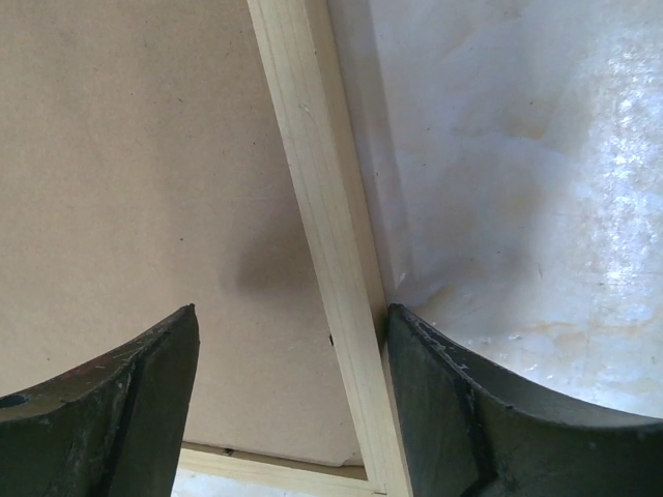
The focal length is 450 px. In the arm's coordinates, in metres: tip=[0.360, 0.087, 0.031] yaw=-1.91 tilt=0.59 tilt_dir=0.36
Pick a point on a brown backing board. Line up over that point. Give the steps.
Brown backing board: pixel (82, 206)
Where the gripper would land: (303, 299)
Gap right in the image ≈ -0.095 m
Gap up in the image ≈ 0.023 m
Image right, in the arm's axes = (cos(yaw), sin(yaw)) = (cos(-1.91), sin(-1.91)) = (-0.333, -0.943)
Image up, in the arm's axes = (-sin(yaw), cos(yaw)) = (0.943, -0.333)
Move = gap right × image right + gap up × image up = -0.095 × (-0.333, -0.943) + 0.023 × (0.943, -0.333) = (0.053, 0.082) m
Target = tip + move = (0.360, 0.087) + (0.053, 0.082) = (0.413, 0.169) m
Length of the move = √(0.053² + 0.082²) = 0.098 m
Already lined up (within 0.02 m)? 0.098 ≥ 0.02, so no
